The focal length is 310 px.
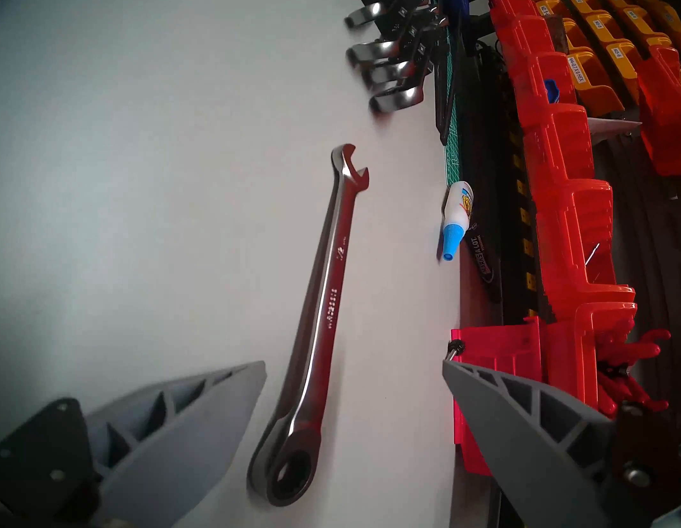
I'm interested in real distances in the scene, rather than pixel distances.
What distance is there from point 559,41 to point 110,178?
61.0cm

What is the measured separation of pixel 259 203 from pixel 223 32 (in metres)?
0.078

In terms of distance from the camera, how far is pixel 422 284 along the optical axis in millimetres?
245

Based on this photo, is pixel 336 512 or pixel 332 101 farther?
pixel 332 101

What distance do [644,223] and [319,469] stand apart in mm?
494

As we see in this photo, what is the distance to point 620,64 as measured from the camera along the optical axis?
357 millimetres

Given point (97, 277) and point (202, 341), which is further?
point (202, 341)

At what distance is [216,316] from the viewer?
0.105 m

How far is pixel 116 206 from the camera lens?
0.085 m

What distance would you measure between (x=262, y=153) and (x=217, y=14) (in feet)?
0.217

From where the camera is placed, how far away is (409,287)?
0.742 feet

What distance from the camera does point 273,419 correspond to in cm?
11.6

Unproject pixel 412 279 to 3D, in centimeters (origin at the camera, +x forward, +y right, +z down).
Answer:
(23.1, 5.4, 1.1)

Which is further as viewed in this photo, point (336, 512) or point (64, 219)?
point (336, 512)

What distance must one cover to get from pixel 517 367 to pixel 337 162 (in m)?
0.220

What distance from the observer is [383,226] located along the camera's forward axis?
0.209 metres

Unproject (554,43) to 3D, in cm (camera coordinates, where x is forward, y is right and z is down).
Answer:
(40.9, 33.2, -34.9)

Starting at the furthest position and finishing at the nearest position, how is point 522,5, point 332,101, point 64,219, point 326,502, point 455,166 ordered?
1. point 522,5
2. point 455,166
3. point 332,101
4. point 326,502
5. point 64,219

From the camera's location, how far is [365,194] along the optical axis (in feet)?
0.638

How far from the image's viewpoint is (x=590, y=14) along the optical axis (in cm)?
41.8

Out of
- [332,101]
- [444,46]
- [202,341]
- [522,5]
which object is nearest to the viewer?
[202,341]

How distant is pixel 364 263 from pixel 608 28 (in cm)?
67.7

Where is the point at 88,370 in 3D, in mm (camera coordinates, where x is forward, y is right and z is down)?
(72, -67, 28)
